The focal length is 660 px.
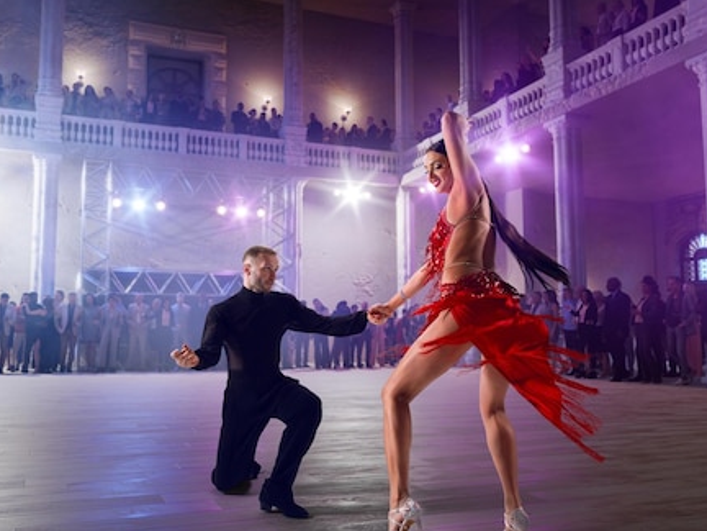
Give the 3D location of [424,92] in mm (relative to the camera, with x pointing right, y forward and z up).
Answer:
(2485, 23526, 6077)

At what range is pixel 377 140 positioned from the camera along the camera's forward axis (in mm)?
20964

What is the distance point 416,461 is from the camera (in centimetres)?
381

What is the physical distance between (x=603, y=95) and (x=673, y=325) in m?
4.78

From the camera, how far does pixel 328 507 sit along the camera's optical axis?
110 inches

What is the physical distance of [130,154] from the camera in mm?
17257

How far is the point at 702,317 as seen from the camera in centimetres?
941

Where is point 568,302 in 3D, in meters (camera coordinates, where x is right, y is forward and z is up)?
(3.97, 12.43, -0.68)

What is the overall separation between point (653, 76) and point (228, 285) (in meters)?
12.4

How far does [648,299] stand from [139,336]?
977 centimetres

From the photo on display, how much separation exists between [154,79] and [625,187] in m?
14.5

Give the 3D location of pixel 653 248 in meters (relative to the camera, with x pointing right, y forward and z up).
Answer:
(9.31, 21.03, 0.53)

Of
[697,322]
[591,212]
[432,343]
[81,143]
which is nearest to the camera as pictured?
[432,343]

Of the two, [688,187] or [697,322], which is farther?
[688,187]

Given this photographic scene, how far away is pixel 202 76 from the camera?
21.2m

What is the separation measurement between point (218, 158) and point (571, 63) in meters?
9.34

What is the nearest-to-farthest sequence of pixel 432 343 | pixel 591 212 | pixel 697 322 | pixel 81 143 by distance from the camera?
pixel 432 343, pixel 697 322, pixel 81 143, pixel 591 212

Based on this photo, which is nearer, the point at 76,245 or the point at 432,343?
the point at 432,343

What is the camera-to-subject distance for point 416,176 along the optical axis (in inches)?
772

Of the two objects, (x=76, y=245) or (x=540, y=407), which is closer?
(x=540, y=407)

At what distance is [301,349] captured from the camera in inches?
626

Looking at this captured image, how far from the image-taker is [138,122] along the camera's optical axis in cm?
1777

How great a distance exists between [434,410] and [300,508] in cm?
409
